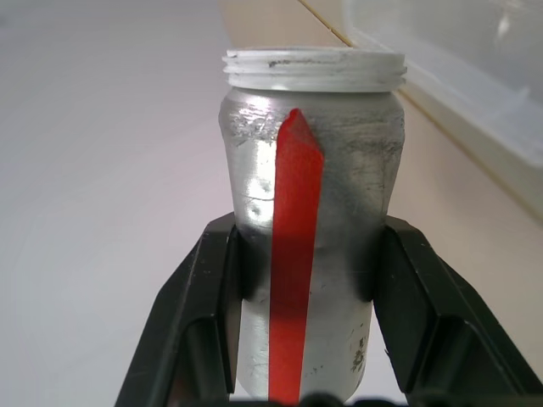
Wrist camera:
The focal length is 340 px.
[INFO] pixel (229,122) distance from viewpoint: 2.9 in
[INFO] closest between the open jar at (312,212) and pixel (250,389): The open jar at (312,212)
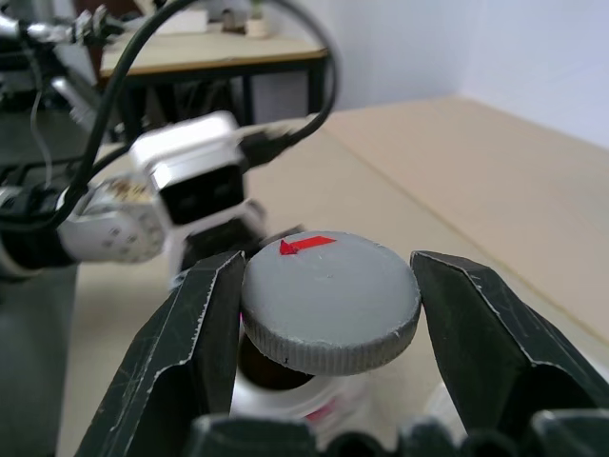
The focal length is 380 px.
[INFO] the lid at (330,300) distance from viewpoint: 3.7 in
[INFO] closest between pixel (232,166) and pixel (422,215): Pixel (232,166)
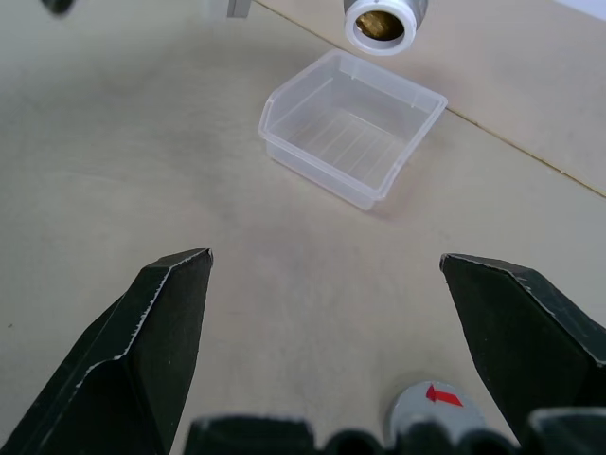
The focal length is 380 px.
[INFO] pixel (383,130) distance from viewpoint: 13.5 in
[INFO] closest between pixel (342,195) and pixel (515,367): Pixel (515,367)
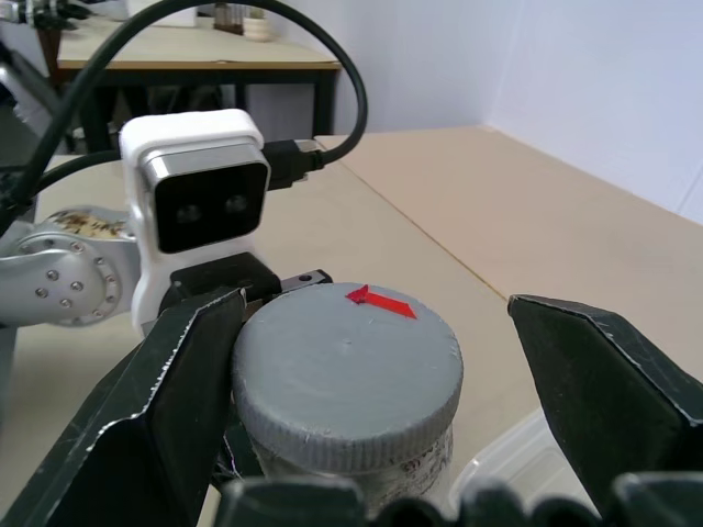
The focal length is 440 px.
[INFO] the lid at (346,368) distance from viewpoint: 3.1 in
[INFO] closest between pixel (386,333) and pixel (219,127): Pixel (386,333)
